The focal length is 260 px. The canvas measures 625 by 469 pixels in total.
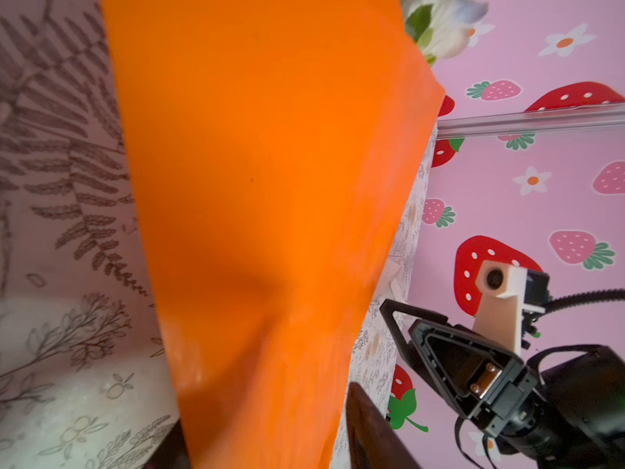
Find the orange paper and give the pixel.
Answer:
(264, 203)

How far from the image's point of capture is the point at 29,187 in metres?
0.066

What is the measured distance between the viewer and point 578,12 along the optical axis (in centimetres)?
43.8

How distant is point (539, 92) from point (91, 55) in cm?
76.3

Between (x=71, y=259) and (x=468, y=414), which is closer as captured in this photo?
(x=71, y=259)

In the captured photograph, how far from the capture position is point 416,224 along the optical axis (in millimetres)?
624

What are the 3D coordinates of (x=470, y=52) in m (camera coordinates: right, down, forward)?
(0.278, -0.303, 0.519)

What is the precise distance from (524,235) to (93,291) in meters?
0.783

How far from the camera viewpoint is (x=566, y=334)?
584mm

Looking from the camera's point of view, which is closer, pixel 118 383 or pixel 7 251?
pixel 7 251

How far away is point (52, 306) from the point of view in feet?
0.238

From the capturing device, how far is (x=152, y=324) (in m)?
0.102

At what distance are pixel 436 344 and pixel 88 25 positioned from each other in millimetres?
316

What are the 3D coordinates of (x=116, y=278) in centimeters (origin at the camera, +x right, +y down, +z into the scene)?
(-7.2, 1.5, 8.8)

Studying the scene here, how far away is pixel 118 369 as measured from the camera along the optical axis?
0.302 feet

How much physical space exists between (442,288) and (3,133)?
76.8 centimetres

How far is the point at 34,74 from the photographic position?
66 mm

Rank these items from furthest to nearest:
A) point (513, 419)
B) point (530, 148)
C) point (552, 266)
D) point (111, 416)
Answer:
1. point (530, 148)
2. point (552, 266)
3. point (513, 419)
4. point (111, 416)
